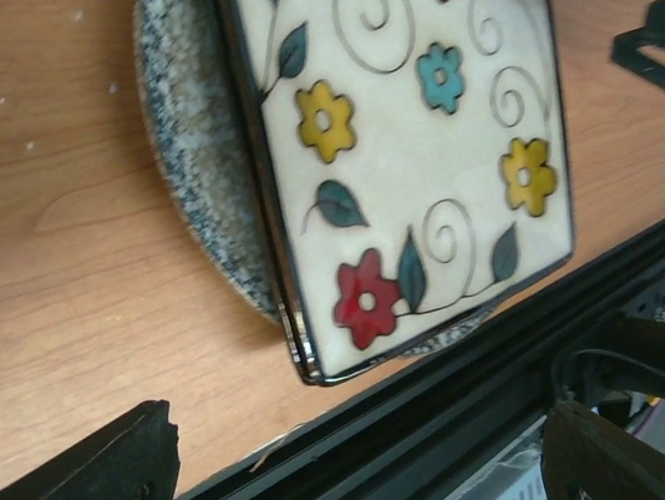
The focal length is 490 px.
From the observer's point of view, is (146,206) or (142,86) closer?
(142,86)

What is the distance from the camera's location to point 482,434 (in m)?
0.335

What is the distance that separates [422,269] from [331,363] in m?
0.069

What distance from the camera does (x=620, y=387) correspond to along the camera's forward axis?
1.300ft

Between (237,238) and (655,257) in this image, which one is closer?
(237,238)

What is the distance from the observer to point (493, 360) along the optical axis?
1.121 feet

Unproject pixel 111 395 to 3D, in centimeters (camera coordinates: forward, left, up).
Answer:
(19.8, 8.9, -5.8)

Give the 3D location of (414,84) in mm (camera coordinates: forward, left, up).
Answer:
(239, -40, 81)

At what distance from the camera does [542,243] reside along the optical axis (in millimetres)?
294

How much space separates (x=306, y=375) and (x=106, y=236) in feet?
0.319

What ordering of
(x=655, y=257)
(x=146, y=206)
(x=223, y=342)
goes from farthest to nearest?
(x=655, y=257) → (x=223, y=342) → (x=146, y=206)

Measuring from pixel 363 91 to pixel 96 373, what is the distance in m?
0.163

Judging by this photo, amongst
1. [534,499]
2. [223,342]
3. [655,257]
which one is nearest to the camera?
[223,342]

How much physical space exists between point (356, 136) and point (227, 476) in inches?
6.64

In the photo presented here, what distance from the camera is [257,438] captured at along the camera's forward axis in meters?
0.235

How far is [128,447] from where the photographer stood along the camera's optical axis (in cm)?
7.7

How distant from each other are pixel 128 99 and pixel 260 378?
5.34 inches

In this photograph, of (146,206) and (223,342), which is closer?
(146,206)

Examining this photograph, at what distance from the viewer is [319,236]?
0.668ft

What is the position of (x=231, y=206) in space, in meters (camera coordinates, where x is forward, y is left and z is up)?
(0.209, 0.043, 0.018)

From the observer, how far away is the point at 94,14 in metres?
0.187

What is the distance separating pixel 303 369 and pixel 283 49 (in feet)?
0.422

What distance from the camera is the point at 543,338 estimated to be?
0.373 m
